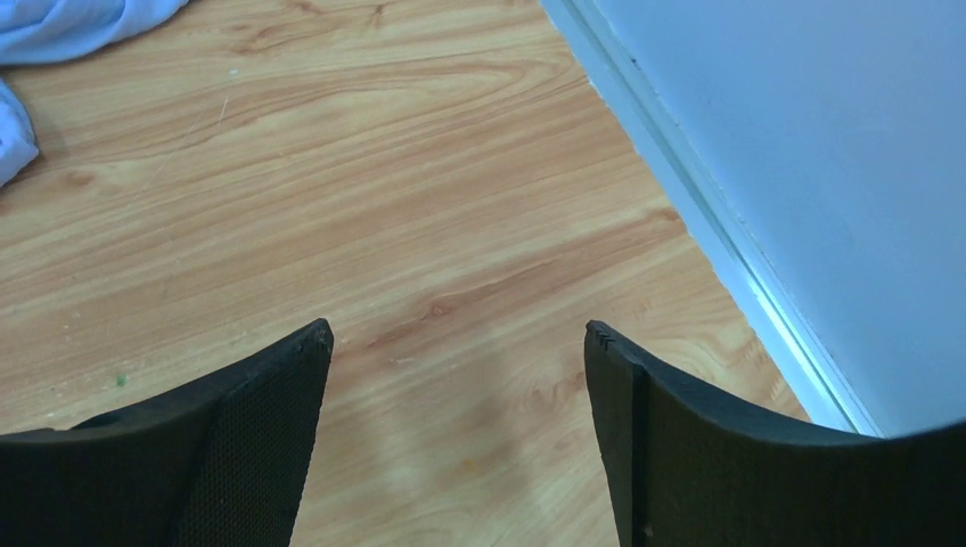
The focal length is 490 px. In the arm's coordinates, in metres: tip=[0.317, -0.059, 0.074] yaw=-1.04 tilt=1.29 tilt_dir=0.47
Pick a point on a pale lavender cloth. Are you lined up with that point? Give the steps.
Pale lavender cloth: pixel (55, 31)
Where the gripper would land if it went straight down: (430, 377)
Error right in the picture ≈ -0.170 m
Error up in the picture ≈ 0.135 m
Picture right, in the arm's axes = (cos(yaw), sin(yaw)) = (cos(-1.04), sin(-1.04)) = (0.506, -0.862)
Picture up, in the arm's axes = (-sin(yaw), cos(yaw)) = (0.862, 0.506)
Move = error right * picture right + error up * picture up = -0.170 * (0.506, -0.862) + 0.135 * (0.862, 0.506) = (0.030, 0.215) m
New position = tip + move = (0.317, -0.059) + (0.030, 0.215) = (0.347, 0.156) m
Distance to move = sqrt(0.030^2 + 0.215^2) = 0.217 m
Lined up (within 0.02 m)? 0.217 >= 0.02, so no
